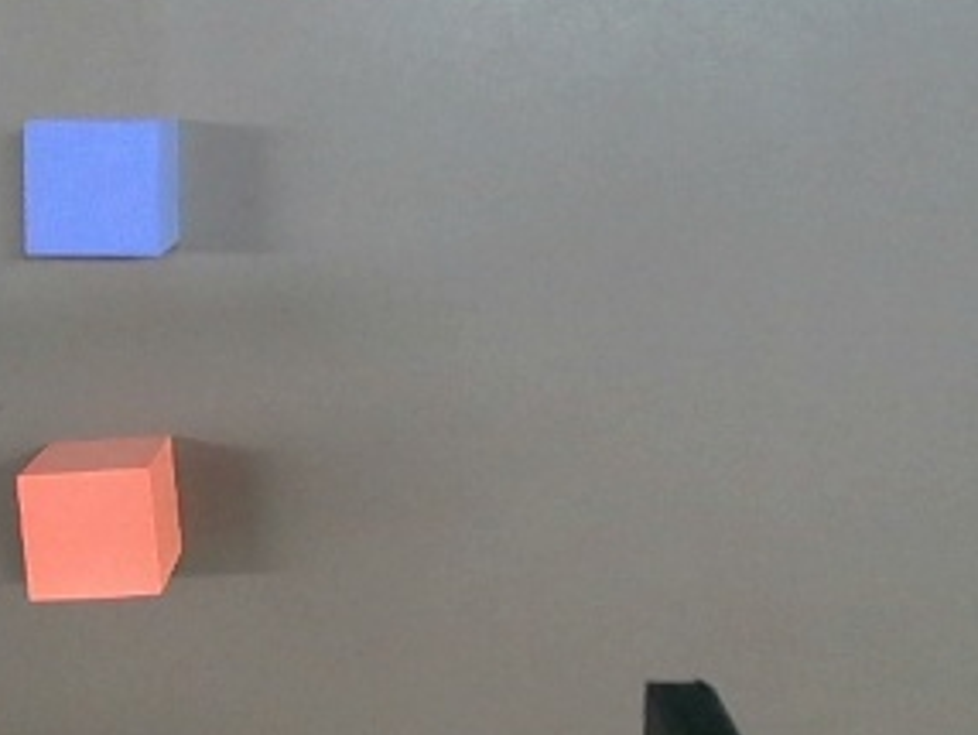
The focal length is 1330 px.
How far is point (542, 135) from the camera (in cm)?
63.7
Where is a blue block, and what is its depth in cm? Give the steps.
Position in the image: (104, 179)
Endpoints: (25, 189), (179, 189)
Span in pixels = 179 - 25 = 154 px
True span ≈ 6.8 cm
Depth = focal length × true span / span in pixels = 1330 × 6.8 / 154 = 58.7 cm
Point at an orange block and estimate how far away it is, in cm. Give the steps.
Position in the image: (97, 497)
Endpoints: (23, 524), (177, 514)
Span in pixels = √((177 - 23)² + (524 - 514)²) = 154 px
True span ≈ 7.1 cm
Depth = focal length × true span / span in pixels = 1330 × 7.1 / 154 = 61.3 cm
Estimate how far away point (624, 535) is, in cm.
65.6
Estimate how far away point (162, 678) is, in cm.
67.6
